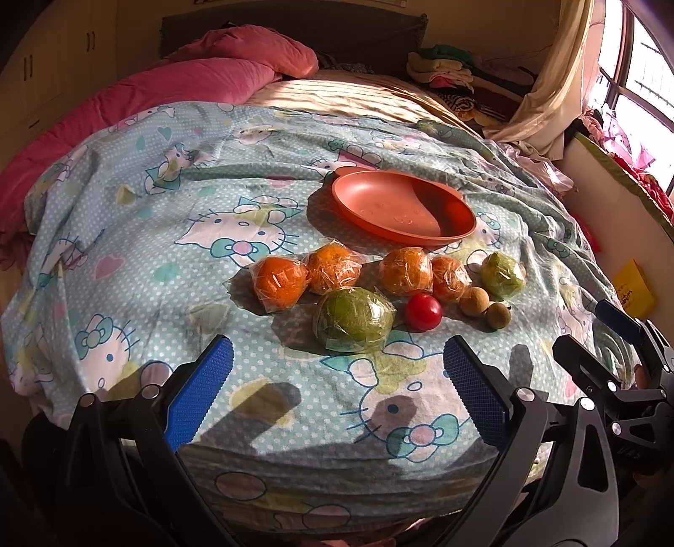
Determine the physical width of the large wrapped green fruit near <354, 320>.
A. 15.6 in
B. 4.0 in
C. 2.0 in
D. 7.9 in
C

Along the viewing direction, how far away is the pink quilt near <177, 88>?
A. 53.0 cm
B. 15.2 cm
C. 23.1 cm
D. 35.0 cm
D

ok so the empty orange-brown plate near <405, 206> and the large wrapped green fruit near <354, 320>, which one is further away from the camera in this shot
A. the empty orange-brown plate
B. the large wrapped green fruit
A

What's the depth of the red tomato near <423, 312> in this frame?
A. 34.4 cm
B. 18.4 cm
B

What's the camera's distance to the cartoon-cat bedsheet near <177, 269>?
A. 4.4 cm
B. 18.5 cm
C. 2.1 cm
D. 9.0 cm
B

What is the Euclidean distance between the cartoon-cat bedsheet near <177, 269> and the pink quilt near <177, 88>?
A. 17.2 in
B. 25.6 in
A

